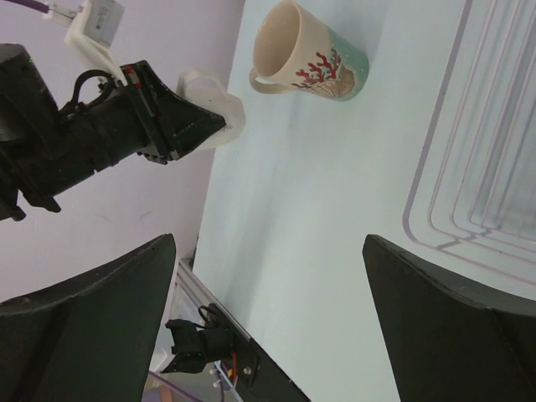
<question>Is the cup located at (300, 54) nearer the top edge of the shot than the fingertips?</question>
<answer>Yes.</answer>
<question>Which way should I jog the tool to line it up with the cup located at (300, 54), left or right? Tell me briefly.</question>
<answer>Right!</answer>
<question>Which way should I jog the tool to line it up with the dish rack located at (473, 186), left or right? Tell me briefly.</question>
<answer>Right!</answer>
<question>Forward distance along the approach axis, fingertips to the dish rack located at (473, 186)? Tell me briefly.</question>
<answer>Still 5.5 inches.</answer>
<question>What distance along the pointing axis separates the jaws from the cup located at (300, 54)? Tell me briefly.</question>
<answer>Close to 11.0 inches.</answer>
